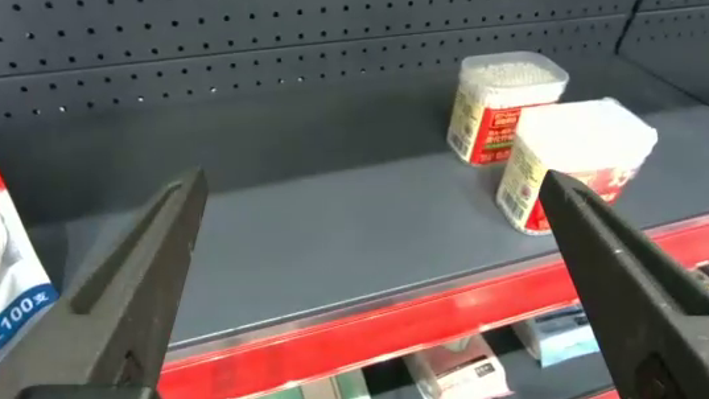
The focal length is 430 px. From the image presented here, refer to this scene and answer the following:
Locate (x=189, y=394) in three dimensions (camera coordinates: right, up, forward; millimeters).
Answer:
(-98, -115, 250)

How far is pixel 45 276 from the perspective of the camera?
26.1cm

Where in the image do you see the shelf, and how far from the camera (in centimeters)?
(317, 249), 31.6 centimeters

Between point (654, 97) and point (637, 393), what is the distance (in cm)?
56.3

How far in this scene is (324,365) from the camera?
0.897 ft

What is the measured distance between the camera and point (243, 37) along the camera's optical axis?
0.431m

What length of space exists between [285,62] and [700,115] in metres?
0.474

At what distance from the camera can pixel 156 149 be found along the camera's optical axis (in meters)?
0.393

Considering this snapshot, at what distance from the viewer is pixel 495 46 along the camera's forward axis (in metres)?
0.550

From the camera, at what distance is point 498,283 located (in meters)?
0.304

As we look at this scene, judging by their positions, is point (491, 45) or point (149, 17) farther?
point (491, 45)

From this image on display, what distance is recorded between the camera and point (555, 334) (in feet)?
2.348

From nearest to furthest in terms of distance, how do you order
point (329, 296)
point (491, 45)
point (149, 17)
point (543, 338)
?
point (329, 296) → point (149, 17) → point (491, 45) → point (543, 338)

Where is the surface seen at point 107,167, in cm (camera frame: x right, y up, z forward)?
(-21.8, 2.8, 37.4)

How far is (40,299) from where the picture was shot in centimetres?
26.4

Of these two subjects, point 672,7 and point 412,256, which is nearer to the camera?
point 412,256

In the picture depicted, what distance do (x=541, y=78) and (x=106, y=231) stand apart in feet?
1.214

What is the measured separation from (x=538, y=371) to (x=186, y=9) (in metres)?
0.714
